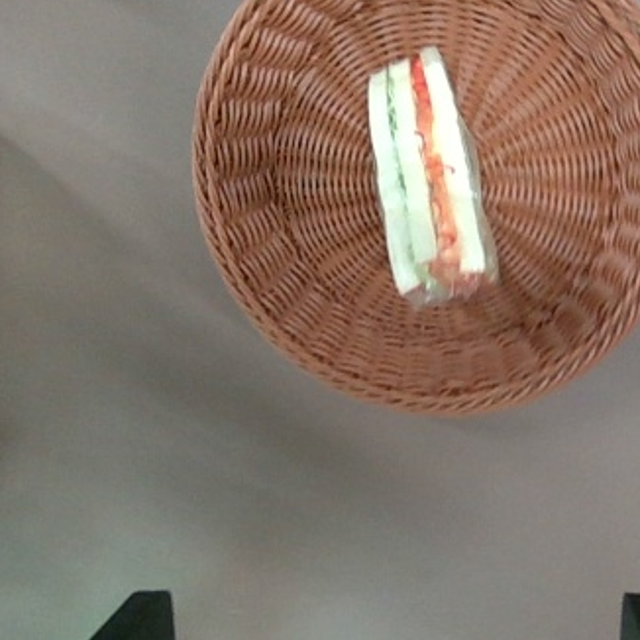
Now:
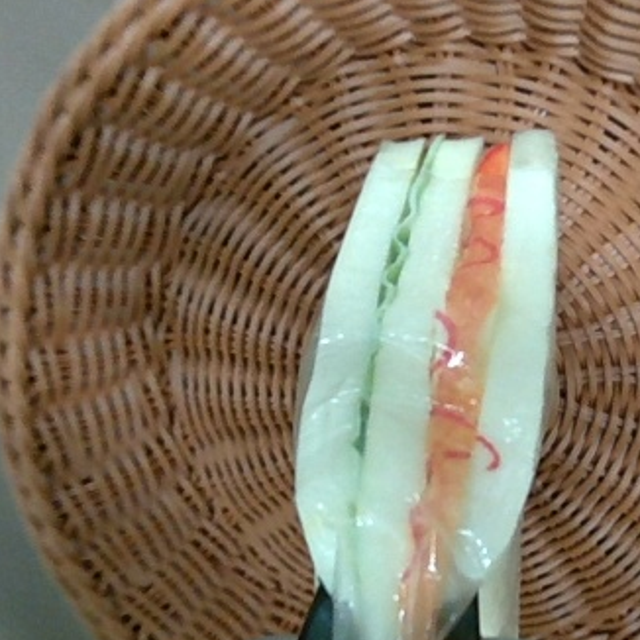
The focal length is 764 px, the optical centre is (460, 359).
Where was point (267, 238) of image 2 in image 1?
[321, 135]
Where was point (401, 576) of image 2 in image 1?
[432, 217]
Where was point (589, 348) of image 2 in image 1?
[505, 137]
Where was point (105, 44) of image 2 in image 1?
[221, 59]
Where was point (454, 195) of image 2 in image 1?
[408, 73]
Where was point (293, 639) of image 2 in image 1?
on the gripper
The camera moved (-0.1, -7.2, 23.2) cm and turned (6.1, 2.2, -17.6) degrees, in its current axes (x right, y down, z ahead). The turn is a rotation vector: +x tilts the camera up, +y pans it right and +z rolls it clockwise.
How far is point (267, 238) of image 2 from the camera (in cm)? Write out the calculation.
Match in image 1: (321, 135)
Lens distortion: small
Corrected for the turn = (321, 135) rotated by (-6.1, -2.2, 17.6) degrees = (356, 184)
Disparity in x = 356 - 267 = 89 px
Pixels from centre = 356 - 460 = -104 px
Depth = (focal length * move right - pixels from centre * move ahead) / disparity = (764 * (-0.1) - (-104) * 23.2) / 89 = (-76.4 - (-2412.8)) / 89 = 2336.4 / 89 = 26.3 cm
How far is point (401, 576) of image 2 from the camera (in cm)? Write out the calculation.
Match in image 1: (432, 217)
Lens distortion: small
Corrected for the turn = (432, 217) rotated by (-6.1, -2.2, 17.6) degrees = (435, 292)
Disparity in y = 292 - 576 = -284 px
Pixels from centre = 292 - 359 = -67 px
Depth = (focal length * move down - pixels from centre * move ahead) / disparity = (764 * (-7.2) - (-67) * 23.2) / (-284) = (-5500.8 - (-1554.4)) / (-284) = -3946.4 / (-284) = 13.9 cm
